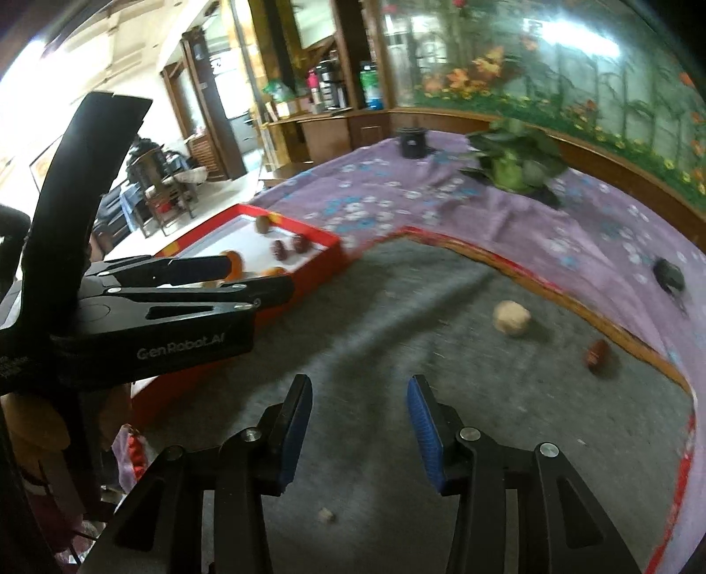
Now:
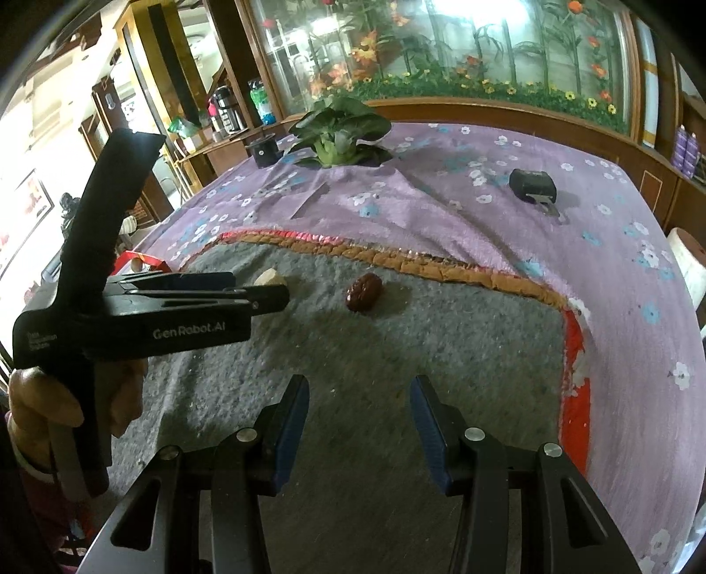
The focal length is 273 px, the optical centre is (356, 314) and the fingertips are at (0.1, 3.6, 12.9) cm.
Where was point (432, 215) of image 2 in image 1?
[622, 290]
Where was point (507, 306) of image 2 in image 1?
[666, 387]
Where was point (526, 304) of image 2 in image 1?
[675, 389]
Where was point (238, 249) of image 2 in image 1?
[444, 256]
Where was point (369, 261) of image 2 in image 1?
[592, 323]
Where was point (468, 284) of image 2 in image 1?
[651, 365]
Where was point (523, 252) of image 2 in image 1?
[667, 341]
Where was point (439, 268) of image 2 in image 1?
[636, 346]
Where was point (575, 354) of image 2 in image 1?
[691, 430]
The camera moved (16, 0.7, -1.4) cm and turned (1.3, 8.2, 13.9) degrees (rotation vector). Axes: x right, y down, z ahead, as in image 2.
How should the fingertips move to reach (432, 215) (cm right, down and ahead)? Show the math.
Match in image 1: (622, 290)
Lens distortion: too large to triangulate
Depth ≈ 22.3 cm
Right of the camera ≈ 6.7 cm
Down from the camera ≈ -8.7 cm
Offset = (right, down, depth) − fingertips = (6.7, -8.7, 22.3) − (0.1, 3.6, 12.9) = (6.6, -12.3, 9.4) cm
Between the fingers? no
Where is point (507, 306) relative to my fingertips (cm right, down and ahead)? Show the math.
Match in image 1: (666, 387)
Lens distortion: too large to triangulate
Depth ≈ 15.5 cm
Right of the camera ≈ 9.6 cm
Down from the camera ≈ -0.5 cm
Offset = (right, down, depth) − fingertips = (9.6, -0.5, 15.5) − (0.1, 3.6, 12.9) = (9.5, -4.1, 2.6) cm
Between the fingers? no
